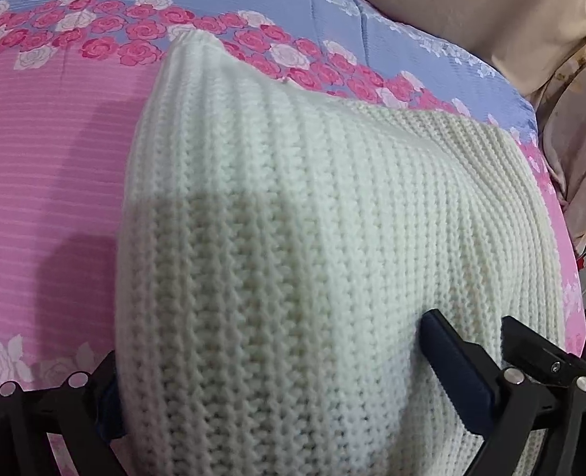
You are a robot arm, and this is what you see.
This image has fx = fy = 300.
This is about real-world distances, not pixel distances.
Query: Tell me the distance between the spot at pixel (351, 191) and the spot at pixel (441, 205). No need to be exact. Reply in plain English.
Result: Roughly 5 centimeters in a straight line.
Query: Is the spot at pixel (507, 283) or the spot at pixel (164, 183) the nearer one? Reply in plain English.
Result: That's the spot at pixel (164, 183).
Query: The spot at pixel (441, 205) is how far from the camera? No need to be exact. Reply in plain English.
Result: Somewhere near 11 centimeters.
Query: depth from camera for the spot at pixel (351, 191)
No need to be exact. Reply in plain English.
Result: The spot at pixel (351, 191) sits about 10 centimeters away.
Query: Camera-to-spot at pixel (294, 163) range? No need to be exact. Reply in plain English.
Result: It's roughly 9 centimeters from the lens.
